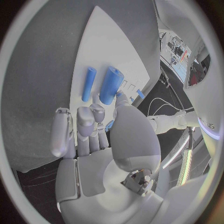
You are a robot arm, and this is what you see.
The range from the camera to the thick blue cylinder at pixel (111, 85) is one hundred twelve millimetres.
From where the picture was taken, the spot at (124, 61) is about one hundred twenty-four millimetres away.
The z-distance from the camera to the spot at (83, 60) is seventy-four millimetres.
The estimated depth of the spot at (106, 59) from the camera is ninety-five millimetres.
